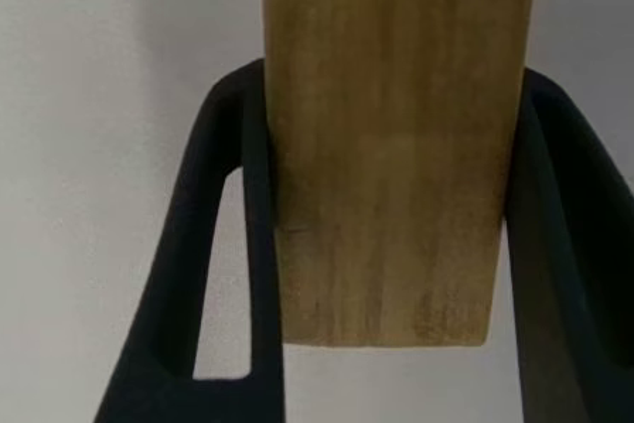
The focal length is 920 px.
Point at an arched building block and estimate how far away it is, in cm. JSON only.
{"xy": [398, 91], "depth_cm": 10.2}
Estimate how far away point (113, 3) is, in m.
0.139
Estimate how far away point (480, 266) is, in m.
0.113
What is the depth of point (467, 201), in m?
0.109
